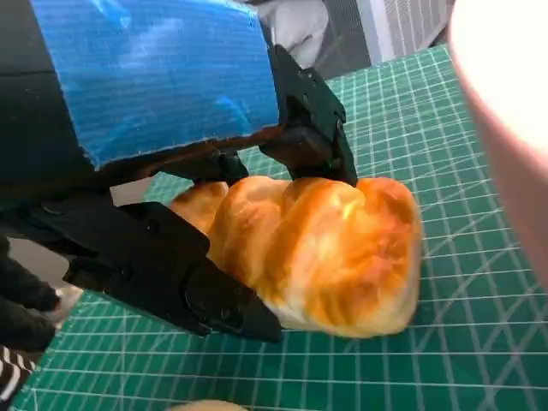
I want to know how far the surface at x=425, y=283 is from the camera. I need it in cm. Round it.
The surface at x=425, y=283 has a depth from the camera of 13 cm.
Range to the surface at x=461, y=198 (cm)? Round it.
The estimated depth of the surface at x=461, y=198 from the camera is 15 cm.
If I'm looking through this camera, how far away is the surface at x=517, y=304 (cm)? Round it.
The surface at x=517, y=304 lies at roughly 11 cm from the camera.
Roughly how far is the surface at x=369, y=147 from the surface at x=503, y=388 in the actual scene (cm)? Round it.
The actual distance between the surface at x=369, y=147 and the surface at x=503, y=388 is close to 13 cm.
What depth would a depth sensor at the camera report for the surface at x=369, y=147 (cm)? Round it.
The z-distance from the camera to the surface at x=369, y=147 is 20 cm.
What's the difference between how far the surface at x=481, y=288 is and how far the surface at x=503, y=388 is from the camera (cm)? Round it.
The front-to-back separation from the surface at x=503, y=388 back to the surface at x=481, y=288 is 2 cm.
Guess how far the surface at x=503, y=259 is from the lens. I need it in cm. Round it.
Along the camera's viewing axis, the surface at x=503, y=259 is 12 cm out.
